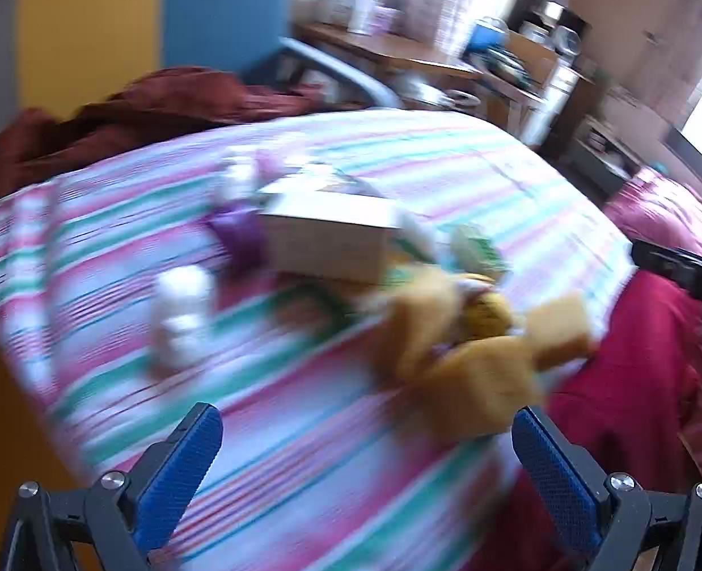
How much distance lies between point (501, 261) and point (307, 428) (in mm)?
238

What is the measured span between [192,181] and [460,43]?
1.581m

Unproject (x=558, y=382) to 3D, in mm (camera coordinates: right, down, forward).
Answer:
(192, 88, 275)

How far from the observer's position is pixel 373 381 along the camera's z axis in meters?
0.243

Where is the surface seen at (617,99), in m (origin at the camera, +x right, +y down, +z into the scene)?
(1.940, -1.431, 1.754)

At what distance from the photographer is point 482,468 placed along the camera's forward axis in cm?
21.3

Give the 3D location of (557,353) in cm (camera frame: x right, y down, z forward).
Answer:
(17.1, 5.5, 25.0)

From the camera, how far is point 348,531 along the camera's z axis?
0.558 ft

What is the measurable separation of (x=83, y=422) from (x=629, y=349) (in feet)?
1.300

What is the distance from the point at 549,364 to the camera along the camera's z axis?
10.15 inches

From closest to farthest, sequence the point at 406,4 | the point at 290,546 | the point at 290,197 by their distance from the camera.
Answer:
the point at 290,546 < the point at 290,197 < the point at 406,4

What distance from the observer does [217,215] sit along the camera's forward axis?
0.873 feet

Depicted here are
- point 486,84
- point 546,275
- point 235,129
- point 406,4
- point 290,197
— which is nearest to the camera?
point 290,197

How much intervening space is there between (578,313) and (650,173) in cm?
202.7

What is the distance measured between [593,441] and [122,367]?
326mm

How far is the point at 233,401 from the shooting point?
210 millimetres

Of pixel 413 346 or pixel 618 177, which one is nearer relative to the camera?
pixel 413 346

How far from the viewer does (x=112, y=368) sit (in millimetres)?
198

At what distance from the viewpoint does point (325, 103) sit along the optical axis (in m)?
0.659

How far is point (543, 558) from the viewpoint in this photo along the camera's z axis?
0.467ft

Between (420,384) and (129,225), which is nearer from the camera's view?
(420,384)

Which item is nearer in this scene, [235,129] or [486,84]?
[235,129]

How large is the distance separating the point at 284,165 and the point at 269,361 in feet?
0.734
